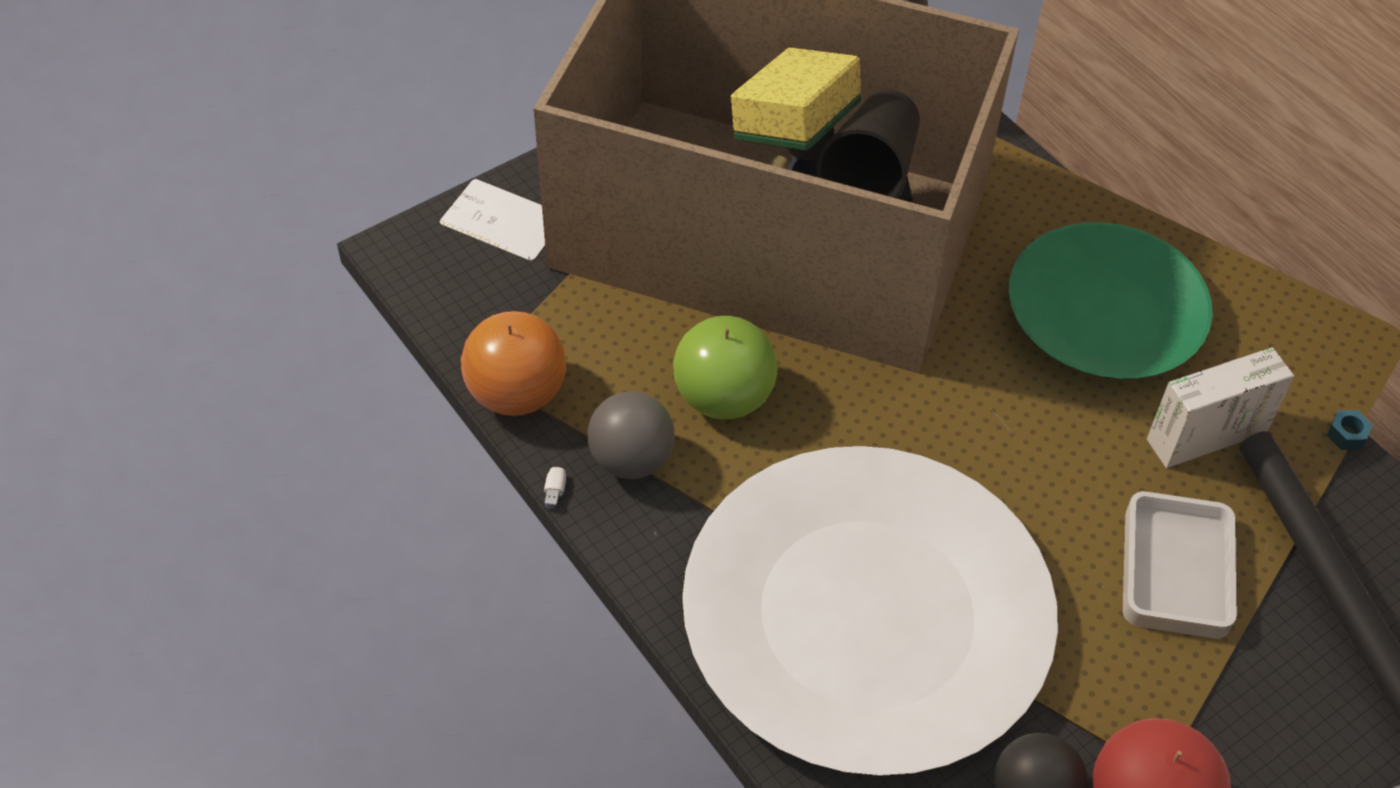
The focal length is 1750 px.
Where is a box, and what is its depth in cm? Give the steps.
Pixel: (1219, 407)
Opposite edges: (1150, 431), (1291, 381)
Size in pixels = √((1291 − 1150)² + (431 − 381)²) = 150 px
True size ≈ 10.1 cm
Distance from the camera = focal length × true size ÷ size in pixels = 1750 × 10.1 ÷ 150 = 117.8 cm
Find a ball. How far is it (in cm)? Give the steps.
Pixel: (631, 435)
Opposite edges: (588, 435), (674, 435)
Size in pixels = 674 − 588 = 86 px
True size ≈ 5.9 cm
Distance from the camera = focal length × true size ÷ size in pixels = 1750 × 5.9 ÷ 86 = 120.1 cm
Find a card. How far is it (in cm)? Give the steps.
Pixel: (498, 219)
Opposite edges: (456, 200), (543, 236)
Size in pixels = √((543 − 456)² + (236 − 200)²) = 94 px
True size ≈ 7.9 cm
Distance from the camera = focal length × true size ÷ size in pixels = 1750 × 7.9 ÷ 94 = 147.1 cm
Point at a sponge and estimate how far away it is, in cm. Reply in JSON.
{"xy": [796, 98], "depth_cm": 122.9}
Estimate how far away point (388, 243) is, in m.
1.37
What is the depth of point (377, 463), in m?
2.16
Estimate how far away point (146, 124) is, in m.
2.50
